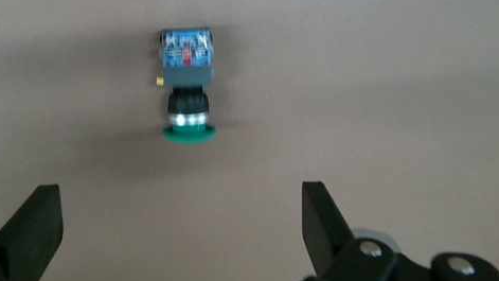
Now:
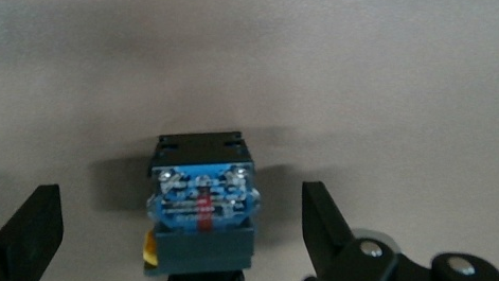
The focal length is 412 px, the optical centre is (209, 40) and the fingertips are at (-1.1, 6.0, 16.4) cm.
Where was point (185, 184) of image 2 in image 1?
[177, 41]
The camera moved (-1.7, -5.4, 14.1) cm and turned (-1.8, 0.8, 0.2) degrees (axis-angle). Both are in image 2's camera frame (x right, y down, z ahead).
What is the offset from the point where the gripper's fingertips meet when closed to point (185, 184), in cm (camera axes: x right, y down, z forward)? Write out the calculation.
Match in image 1: (177, 41)
Lens distortion: small
Corrected for the turn = (177, 41) rotated by (1.8, -0.8, -0.2) degrees = (171, 28)
Shift in y = 28 - 184 = -156 px
Pixels from centre = 28 - 40 = -12 px
Depth = (focal length * move down - pixels from centre * move ahead) / shift = (412 * (-5.4) - (-12) * 14.1) / (-156) = (-2224.8 - (-169.2)) / (-156) = -2055.6 / (-156) = 13.2 cm
Right of the camera = (x - centre x) * depth / focal length = (185 - 209) * 13.2 / 412 = -0.8 cm
Down from the camera = (y - centre y) * depth / focal length = (184 - 40) * 13.2 / 412 = 4.6 cm
From the fingertips = (right, down, depth) - fingertips = (-0.8, 4.6, 13.2) - (-1.1, 6.0, 16.4) = (0.3, -1.4, -3.2) cm
Between the fingers? maybe
